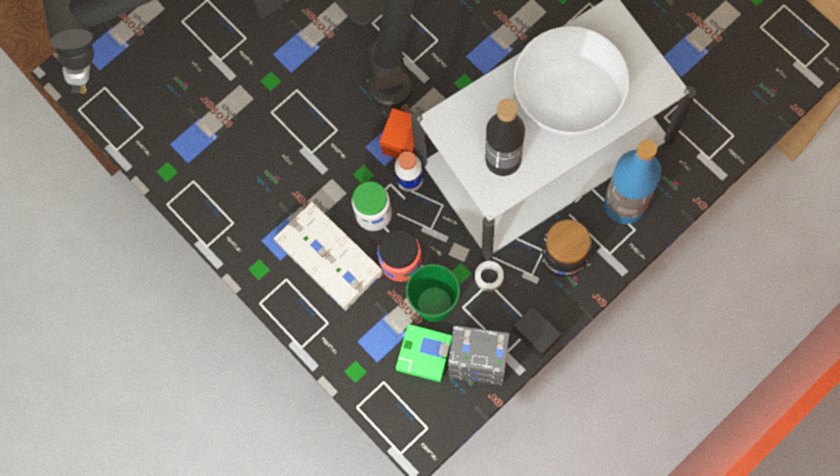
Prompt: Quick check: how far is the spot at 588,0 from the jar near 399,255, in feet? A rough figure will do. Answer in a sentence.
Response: The estimated distance from the jar near 399,255 to the spot at 588,0 is 2 feet.

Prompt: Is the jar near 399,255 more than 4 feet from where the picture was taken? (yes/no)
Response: yes

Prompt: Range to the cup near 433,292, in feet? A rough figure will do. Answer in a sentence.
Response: The cup near 433,292 appears at a camera distance of 8 feet.

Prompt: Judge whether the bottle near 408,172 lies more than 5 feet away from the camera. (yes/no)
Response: yes

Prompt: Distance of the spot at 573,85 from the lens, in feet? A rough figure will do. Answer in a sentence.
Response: From the lens, the spot at 573,85 is about 7 feet away.

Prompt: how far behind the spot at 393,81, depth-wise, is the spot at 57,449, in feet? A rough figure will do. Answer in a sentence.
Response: From the camera, the spot at 57,449 is more distant than the spot at 393,81 by 2 feet.

